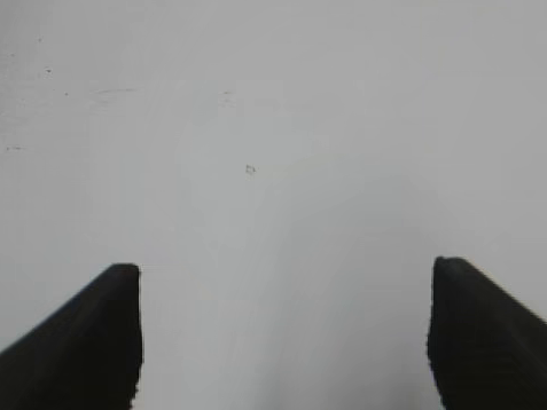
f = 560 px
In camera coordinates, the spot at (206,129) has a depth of 17.4 in.
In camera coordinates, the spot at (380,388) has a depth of 13.0 in.
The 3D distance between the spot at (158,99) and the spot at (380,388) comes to 11.1 in.
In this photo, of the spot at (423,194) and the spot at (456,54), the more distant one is the spot at (456,54).
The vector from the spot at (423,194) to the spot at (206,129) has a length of 6.8 in.
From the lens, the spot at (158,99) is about 18.2 in away.
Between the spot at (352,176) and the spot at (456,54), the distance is 6.6 in.
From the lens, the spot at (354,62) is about 19.0 in away.
